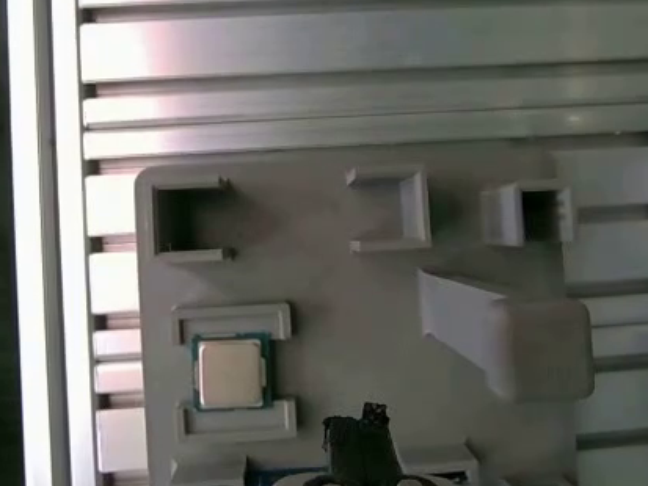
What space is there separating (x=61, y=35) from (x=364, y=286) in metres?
0.20

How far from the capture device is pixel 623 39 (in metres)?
0.33

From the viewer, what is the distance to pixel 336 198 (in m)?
0.32

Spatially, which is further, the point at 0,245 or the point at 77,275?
the point at 0,245

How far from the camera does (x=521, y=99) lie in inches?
12.96

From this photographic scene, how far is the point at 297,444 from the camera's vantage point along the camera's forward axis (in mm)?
320

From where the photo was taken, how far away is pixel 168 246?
286 millimetres

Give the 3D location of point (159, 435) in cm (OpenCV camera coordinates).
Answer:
(-8.2, 9.6, 31.6)

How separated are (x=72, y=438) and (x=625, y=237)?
308 millimetres

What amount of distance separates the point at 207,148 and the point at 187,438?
0.473 feet

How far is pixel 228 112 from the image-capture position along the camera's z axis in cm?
32.1

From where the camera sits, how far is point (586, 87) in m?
0.33

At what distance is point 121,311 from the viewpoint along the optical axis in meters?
0.32

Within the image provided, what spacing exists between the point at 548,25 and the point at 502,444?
224 mm

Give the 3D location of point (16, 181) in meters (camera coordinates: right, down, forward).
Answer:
(-0.158, -0.032, 0.315)

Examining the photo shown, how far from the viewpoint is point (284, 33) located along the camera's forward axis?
32.1 cm

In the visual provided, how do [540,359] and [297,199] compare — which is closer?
[540,359]

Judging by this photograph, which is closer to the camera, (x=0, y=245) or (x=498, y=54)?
(x=498, y=54)

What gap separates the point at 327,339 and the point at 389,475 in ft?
0.63

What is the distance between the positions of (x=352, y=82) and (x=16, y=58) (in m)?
0.18

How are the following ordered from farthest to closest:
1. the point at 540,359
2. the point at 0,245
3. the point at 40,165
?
the point at 0,245 → the point at 40,165 → the point at 540,359

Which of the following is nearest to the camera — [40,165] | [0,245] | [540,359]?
[540,359]

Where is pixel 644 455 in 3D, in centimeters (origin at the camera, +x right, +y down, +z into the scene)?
(17.0, 11.3, 33.7)
